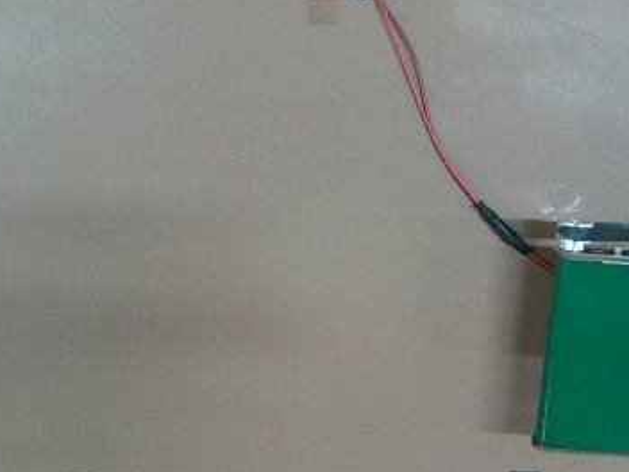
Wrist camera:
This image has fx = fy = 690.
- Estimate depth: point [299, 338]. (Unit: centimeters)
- The depth is 59.4 cm.
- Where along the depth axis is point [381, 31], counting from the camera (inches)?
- Approximately 21.5 in.
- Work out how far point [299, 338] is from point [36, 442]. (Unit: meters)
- Close to 0.253 m.
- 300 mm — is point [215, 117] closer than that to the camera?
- no
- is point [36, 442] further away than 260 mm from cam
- yes
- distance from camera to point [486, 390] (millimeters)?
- Point [486, 390] sits about 593 mm away.
